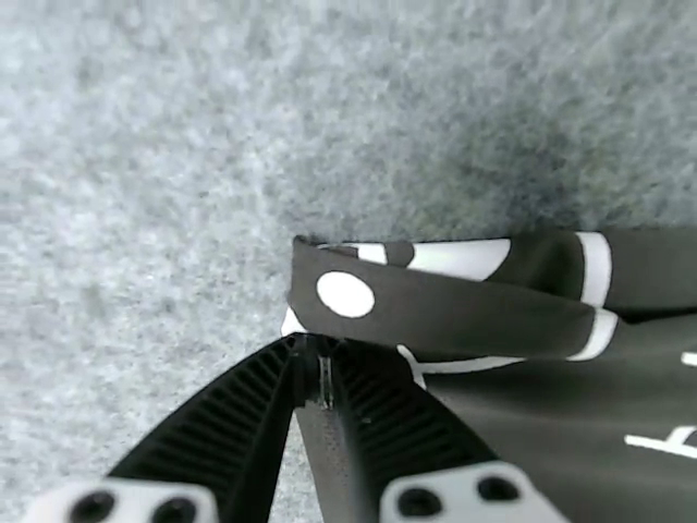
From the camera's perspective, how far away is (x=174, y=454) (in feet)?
0.269

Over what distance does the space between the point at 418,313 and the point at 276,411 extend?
38mm

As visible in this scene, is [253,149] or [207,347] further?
[207,347]

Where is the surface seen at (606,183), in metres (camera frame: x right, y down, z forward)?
(0.053, -0.014, 0.098)

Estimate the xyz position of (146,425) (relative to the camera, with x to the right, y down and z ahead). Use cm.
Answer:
(-5.0, 4.5, 13.2)

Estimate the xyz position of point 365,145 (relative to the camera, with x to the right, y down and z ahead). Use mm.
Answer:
(6, -21, 92)

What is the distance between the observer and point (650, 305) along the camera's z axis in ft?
0.362

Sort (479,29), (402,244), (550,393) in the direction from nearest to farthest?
(479,29) < (402,244) < (550,393)

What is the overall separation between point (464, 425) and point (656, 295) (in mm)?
54

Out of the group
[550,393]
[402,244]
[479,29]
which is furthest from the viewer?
[550,393]

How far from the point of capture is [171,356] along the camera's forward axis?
0.387 feet

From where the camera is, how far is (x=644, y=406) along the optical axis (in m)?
0.129

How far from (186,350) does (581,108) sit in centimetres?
9.7

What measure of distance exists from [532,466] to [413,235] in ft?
0.278

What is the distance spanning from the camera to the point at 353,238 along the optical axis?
10.5 centimetres

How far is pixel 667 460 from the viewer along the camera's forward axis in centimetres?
14.0

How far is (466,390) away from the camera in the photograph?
125 mm

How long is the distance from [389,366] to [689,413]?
0.085 meters

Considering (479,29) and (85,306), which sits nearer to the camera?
(479,29)

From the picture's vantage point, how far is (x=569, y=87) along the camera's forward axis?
0.088m

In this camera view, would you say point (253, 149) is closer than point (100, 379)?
Yes

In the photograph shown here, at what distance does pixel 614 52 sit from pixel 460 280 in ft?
0.165

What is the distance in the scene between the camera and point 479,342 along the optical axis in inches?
4.58
